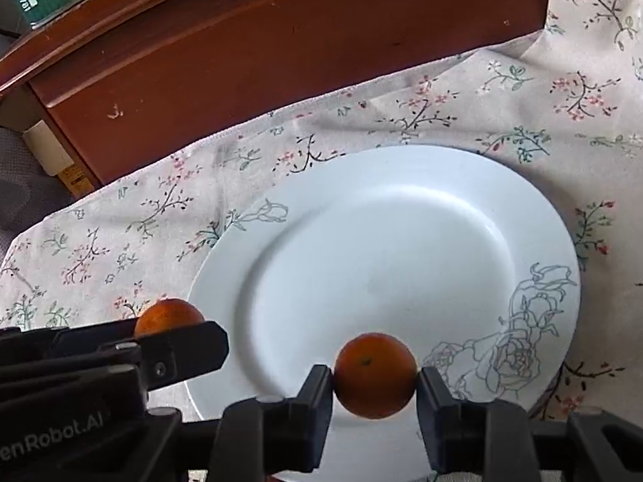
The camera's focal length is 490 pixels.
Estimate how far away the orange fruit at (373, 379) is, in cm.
14.6
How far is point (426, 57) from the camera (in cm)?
35.5
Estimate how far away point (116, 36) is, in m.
0.302
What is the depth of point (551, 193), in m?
0.261
